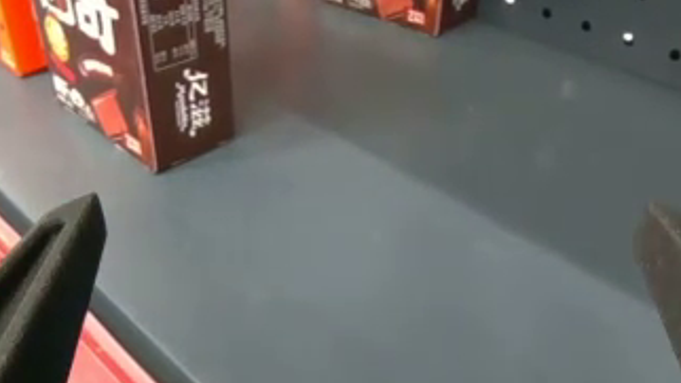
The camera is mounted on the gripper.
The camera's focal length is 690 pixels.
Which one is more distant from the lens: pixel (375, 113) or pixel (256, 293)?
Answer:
Pixel (375, 113), it's more distant.
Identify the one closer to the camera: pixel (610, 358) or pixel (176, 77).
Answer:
That's pixel (610, 358).
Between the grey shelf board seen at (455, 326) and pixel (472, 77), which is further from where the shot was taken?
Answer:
Pixel (472, 77), by depth.
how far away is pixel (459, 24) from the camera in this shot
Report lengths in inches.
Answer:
Approximately 18.1 in.
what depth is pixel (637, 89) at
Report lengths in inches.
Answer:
It's roughly 15.7 in from the lens.
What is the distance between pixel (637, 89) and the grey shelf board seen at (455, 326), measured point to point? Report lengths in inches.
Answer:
Somewhere around 8.8 in.
